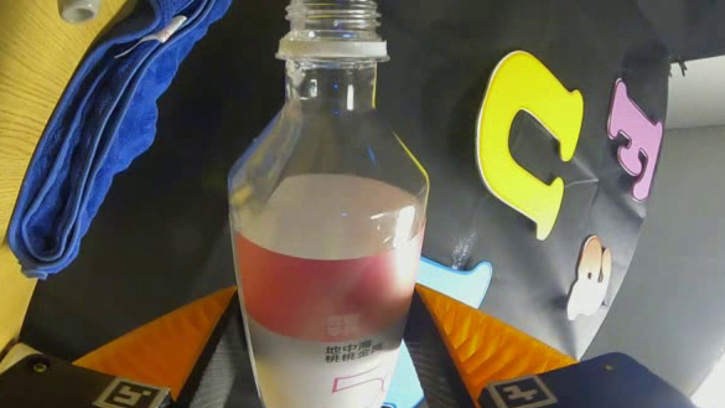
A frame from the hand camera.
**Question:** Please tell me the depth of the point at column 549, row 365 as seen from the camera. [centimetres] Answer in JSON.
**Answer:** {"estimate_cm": 9.1}

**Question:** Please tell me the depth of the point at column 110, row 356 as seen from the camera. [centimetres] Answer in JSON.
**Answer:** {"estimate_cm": 8.8}

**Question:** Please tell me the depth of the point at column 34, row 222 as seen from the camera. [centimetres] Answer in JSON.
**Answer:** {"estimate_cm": 12.9}

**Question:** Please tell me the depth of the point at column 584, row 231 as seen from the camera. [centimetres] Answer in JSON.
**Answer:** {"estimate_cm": 83.2}

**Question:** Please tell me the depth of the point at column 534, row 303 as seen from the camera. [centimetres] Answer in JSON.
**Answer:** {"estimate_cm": 76.7}

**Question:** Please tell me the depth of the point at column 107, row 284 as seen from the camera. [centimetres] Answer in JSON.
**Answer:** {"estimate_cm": 42.5}

